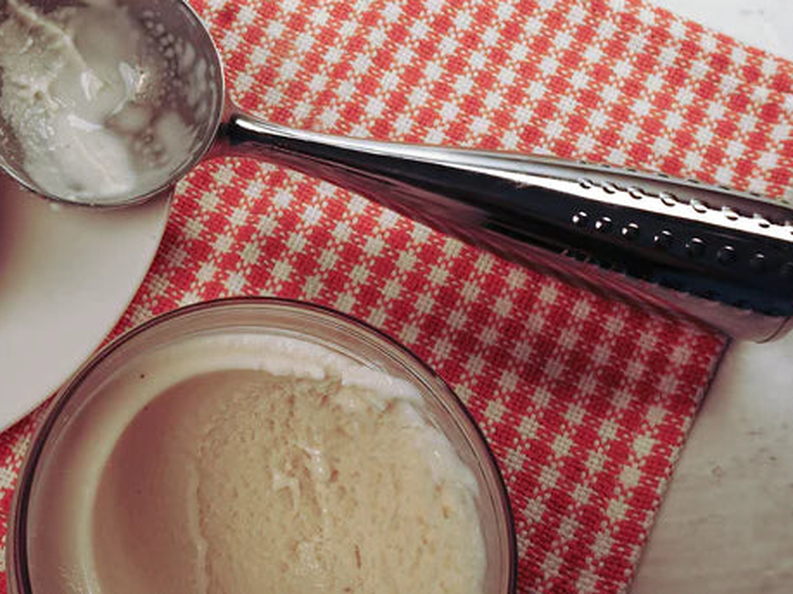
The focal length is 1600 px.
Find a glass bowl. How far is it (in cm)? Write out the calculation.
Location: (249, 322)
Edge pixels: (35, 436), (467, 411)
Span in the image = sqrt((467 - 35)^2 + (436 - 411)^2) = 433 px
True span ≈ 9.8 cm
Distance from the camera = focal length * true span / span in the image = 1600 * 9.8 / 433 = 36.2 cm
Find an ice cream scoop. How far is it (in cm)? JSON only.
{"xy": [171, 107], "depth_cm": 40.4}
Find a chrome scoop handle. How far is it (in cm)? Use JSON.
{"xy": [577, 221], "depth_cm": 37.3}
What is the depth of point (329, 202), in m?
0.42
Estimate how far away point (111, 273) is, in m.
0.40
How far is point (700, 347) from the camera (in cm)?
40.7
